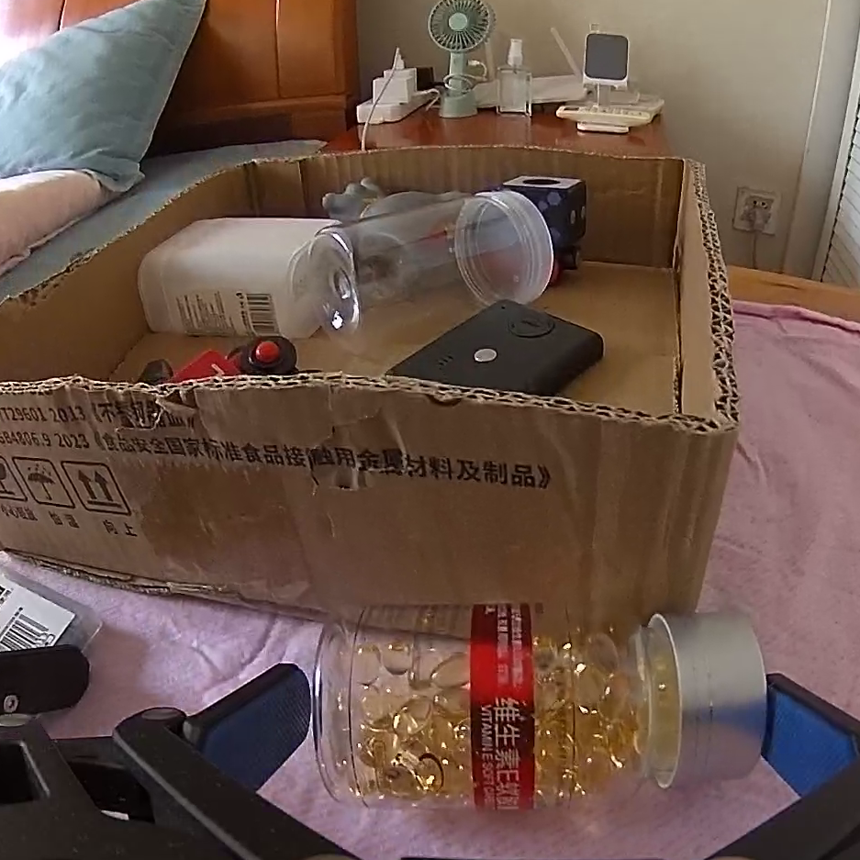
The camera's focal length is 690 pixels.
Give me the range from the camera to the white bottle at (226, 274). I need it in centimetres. About 26 centimetres from the camera.
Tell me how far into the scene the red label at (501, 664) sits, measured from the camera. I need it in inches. It's 5 inches away.
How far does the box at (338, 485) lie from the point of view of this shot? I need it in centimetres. I'd estimate 15 centimetres.
